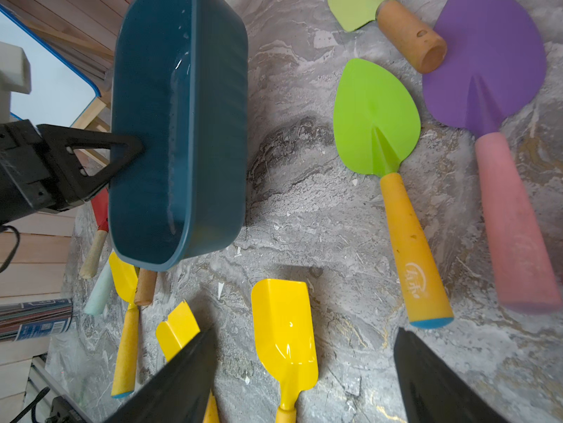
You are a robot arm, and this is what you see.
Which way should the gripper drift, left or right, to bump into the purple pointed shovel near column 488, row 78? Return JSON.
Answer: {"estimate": "right"}
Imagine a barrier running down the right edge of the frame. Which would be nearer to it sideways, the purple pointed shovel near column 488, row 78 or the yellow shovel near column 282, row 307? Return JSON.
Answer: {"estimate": "the purple pointed shovel"}
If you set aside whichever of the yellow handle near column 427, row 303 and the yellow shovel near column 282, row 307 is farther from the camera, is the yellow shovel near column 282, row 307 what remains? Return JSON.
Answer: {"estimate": "no"}
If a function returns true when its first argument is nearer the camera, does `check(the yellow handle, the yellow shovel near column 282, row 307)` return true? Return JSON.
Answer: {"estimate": "yes"}
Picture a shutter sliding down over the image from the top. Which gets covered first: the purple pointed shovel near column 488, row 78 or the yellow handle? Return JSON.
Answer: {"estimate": "the purple pointed shovel"}
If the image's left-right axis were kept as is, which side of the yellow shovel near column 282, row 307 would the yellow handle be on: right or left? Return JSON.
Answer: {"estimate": "right"}
